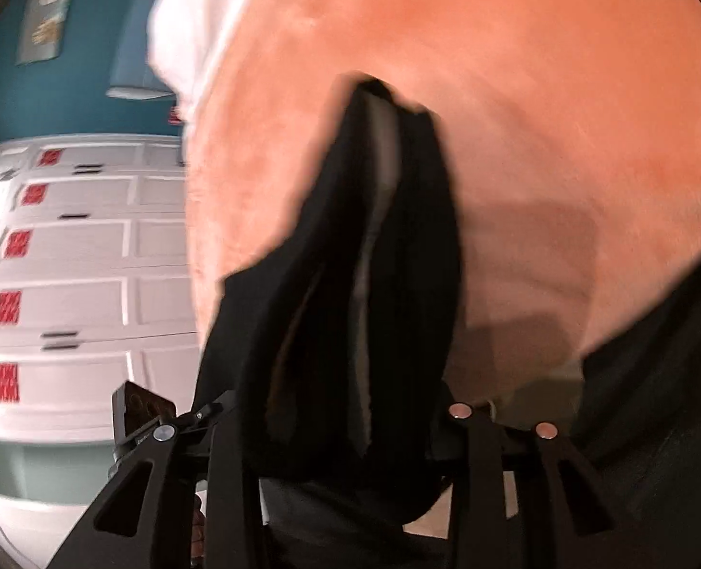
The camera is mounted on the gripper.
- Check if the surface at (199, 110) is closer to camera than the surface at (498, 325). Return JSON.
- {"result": false}
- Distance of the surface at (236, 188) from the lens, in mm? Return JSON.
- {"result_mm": 430}
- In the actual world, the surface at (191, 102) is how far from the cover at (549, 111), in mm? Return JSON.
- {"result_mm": 1386}
